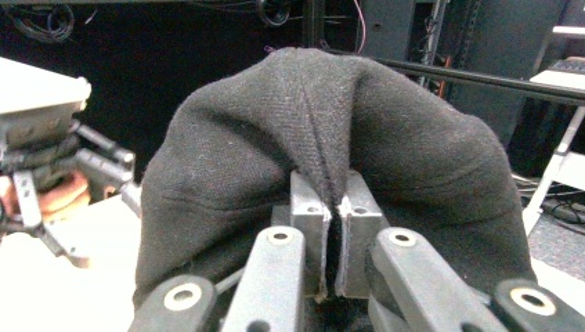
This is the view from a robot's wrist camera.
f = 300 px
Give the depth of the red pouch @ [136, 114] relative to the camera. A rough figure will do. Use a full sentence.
I can't tell, because I don't see any red pouch.

Relative to the fabric @ [325, 151], how far back does the spot at [28, 262] sit? A rough figure will do. Tell me briefly.
37 cm.

